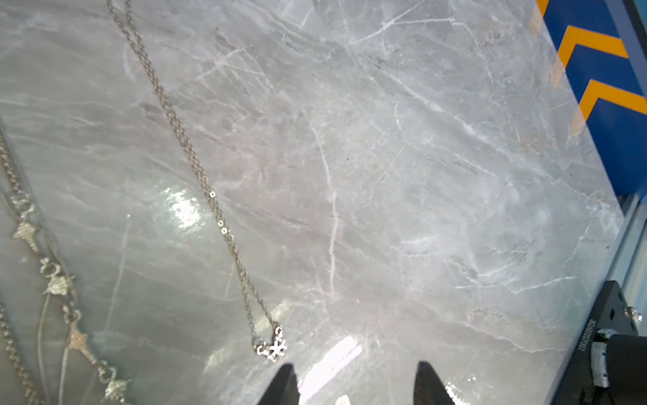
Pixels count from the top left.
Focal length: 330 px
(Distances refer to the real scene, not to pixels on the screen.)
How far is the point at (147,309) from the point at (619,256)? That's roughly 49.3 centimeters.
Please report the distance between the lens and the point at (644,214). Somewhere near 45.0 centimeters.
Who's farther from the camera here, the point at (231,174) or the point at (147,309)? The point at (231,174) lies farther out.
